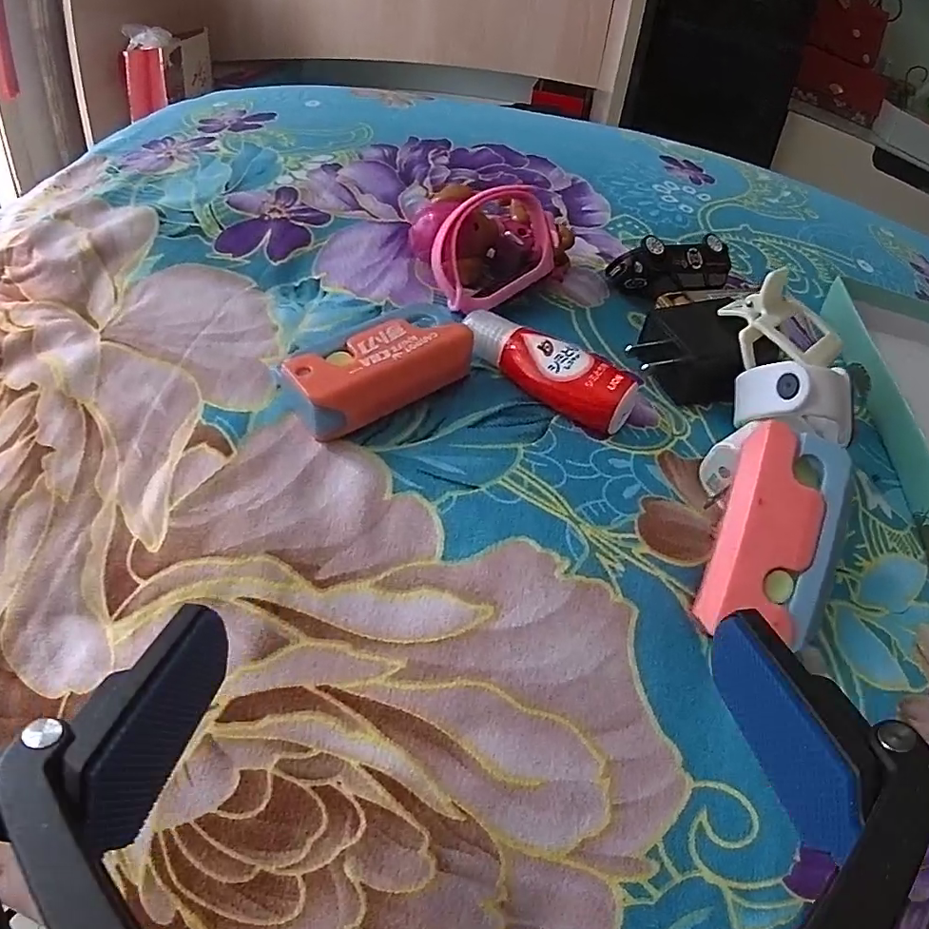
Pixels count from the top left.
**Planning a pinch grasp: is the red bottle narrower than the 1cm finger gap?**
Nope.

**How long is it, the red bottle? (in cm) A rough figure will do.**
About 7cm.

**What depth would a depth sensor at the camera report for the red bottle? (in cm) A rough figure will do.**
About 21cm.

